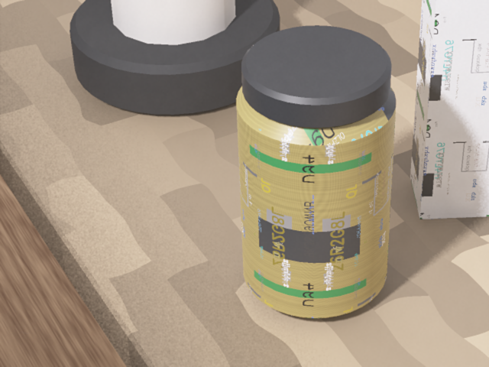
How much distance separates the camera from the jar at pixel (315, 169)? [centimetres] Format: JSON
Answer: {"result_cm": 49.1}
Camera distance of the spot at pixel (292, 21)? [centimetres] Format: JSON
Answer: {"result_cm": 77.8}
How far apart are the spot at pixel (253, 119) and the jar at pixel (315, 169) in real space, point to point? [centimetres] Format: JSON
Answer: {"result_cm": 3.4}
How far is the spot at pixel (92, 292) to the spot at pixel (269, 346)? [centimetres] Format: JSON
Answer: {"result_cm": 10.1}
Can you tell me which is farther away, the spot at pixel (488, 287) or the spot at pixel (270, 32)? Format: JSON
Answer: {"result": "spot at pixel (270, 32)"}
